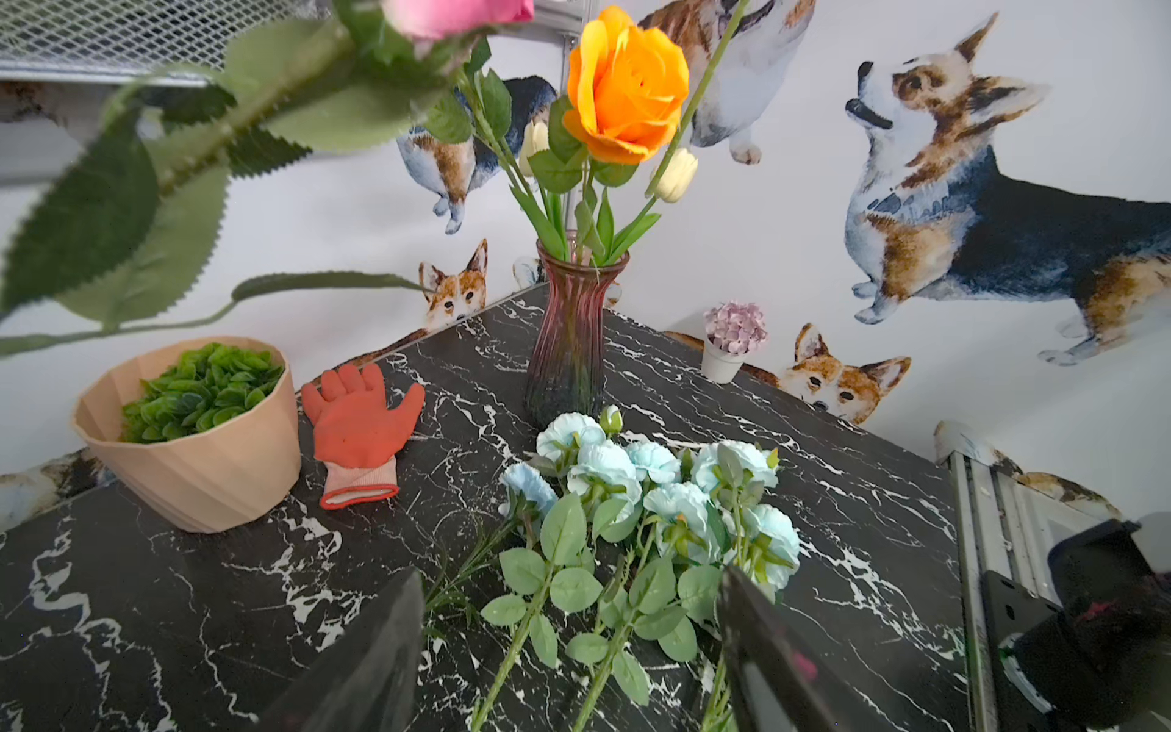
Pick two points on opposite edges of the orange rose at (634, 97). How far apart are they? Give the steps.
Actual size ≈ 6.9 cm
Edge pixels: (570, 64), (679, 121)
Size in the image = √((679 − 570)² + (121 − 64)²) = 123 px
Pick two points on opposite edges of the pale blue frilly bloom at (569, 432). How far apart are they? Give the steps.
Actual size ≈ 7.1 cm
Edge pixels: (536, 447), (596, 422)
Size in the image = √((596 − 536)² + (447 − 422)²) = 65 px
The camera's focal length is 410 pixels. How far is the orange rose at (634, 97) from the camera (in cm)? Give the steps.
Depth = focal length × actual size / size in the image = 410 × 6.9 / 123 = 23.0 cm
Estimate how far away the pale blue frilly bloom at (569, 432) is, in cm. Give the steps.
Depth = focal length × actual size / size in the image = 410 × 7.1 / 65 = 44.8 cm
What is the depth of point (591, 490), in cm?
39.9
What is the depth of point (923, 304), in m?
0.545
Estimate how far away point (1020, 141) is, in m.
0.443
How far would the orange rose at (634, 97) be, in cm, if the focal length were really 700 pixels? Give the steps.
Depth = focal length × actual size / size in the image = 700 × 6.9 / 123 = 39.3 cm
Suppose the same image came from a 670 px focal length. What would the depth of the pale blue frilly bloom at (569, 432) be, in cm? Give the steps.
Depth = focal length × actual size / size in the image = 670 × 7.1 / 65 = 73.2 cm
